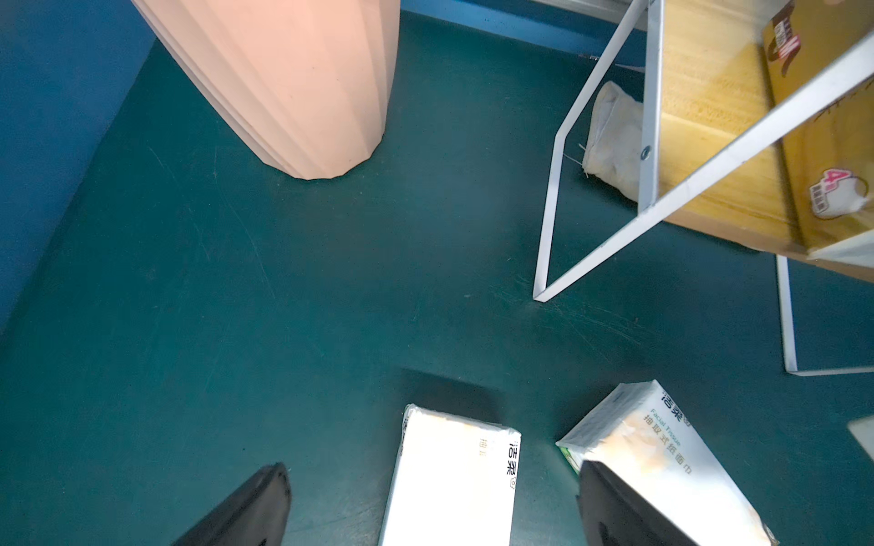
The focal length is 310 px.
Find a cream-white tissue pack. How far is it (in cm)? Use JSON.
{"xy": [456, 467], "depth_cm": 21.8}
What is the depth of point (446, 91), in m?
0.358
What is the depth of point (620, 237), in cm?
18.3
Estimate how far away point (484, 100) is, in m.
0.361
